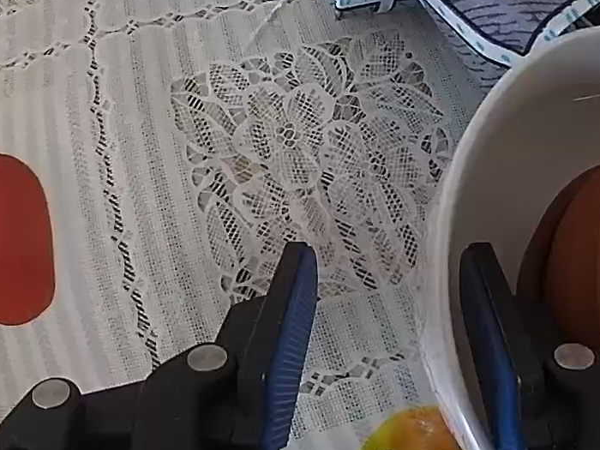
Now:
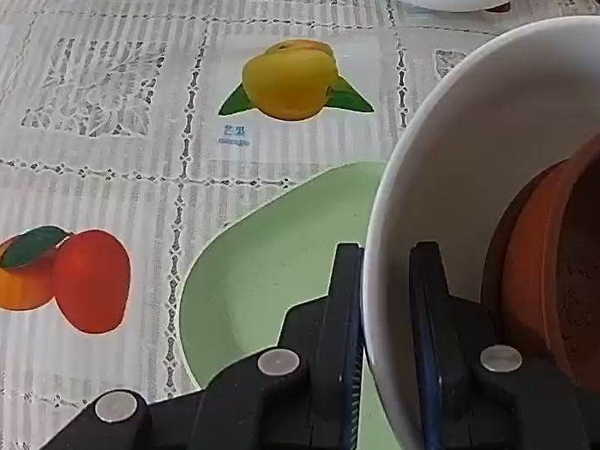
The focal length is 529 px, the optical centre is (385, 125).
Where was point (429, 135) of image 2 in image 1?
moved
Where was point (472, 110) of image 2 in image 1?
moved
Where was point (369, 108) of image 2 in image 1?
out of view
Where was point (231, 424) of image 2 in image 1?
on the gripper
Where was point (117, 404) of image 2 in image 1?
on the gripper
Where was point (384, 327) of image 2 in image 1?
on the gripper
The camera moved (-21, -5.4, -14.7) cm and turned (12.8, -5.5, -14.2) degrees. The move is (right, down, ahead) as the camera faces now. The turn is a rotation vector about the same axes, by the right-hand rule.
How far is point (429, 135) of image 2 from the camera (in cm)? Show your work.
In image 1: it moved, so can't triangulate
Depth ≈ 10.1 cm
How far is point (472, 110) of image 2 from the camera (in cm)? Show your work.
In image 1: it moved, so can't triangulate
Depth ≈ 11.1 cm
